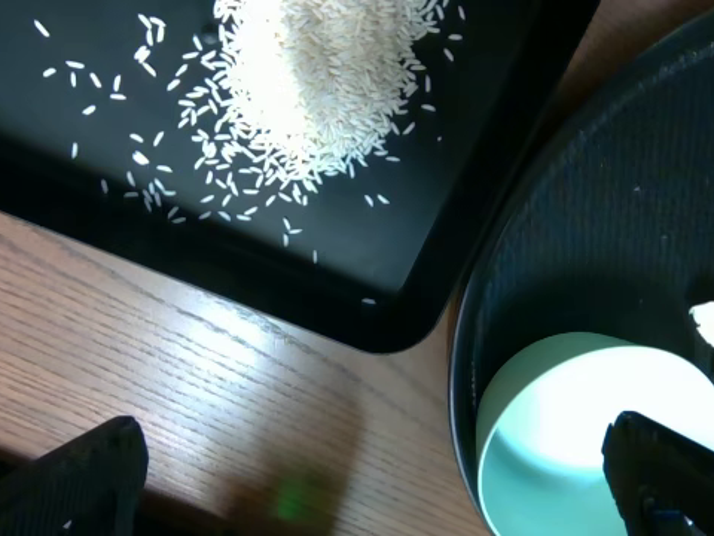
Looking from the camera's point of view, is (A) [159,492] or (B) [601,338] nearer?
(B) [601,338]

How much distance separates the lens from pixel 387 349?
0.21 metres

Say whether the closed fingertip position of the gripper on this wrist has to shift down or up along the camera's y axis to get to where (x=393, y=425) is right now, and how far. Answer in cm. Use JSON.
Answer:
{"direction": "down", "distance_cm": 5.2}

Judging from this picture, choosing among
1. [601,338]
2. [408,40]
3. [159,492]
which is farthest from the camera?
[159,492]

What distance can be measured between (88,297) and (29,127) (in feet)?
0.26

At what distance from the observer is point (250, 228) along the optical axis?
0.753ft

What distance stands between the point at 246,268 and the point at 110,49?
108 mm

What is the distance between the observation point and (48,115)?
0.21 meters

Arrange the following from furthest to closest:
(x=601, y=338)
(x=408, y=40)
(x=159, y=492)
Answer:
1. (x=159, y=492)
2. (x=601, y=338)
3. (x=408, y=40)

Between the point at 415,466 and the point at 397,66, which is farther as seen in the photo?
the point at 415,466

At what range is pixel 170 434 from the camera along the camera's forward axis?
0.26m

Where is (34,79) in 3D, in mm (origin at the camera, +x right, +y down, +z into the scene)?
(-137, -80, 209)

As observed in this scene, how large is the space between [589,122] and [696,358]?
0.483 ft

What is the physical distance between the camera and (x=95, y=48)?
206 mm

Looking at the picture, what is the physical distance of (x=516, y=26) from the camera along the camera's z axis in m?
0.21

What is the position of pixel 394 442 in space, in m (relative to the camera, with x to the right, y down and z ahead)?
(0.021, 0.097, 0.267)

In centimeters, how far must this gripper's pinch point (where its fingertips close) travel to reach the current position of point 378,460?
19.0

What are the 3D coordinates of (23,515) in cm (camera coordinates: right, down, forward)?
(-4.5, 3.3, 6.6)

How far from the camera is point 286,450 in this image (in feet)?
0.87

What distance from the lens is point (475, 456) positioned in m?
0.25

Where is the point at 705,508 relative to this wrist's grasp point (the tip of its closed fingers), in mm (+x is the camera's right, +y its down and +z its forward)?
(46, 0, -30)

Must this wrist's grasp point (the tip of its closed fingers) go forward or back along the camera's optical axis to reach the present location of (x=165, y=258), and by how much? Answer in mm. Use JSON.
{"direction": "forward", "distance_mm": 113}

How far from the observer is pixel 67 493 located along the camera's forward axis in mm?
74

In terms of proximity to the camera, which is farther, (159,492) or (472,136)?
(159,492)

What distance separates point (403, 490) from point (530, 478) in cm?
7.1

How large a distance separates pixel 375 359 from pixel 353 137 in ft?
0.37

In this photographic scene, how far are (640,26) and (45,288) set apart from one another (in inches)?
12.02
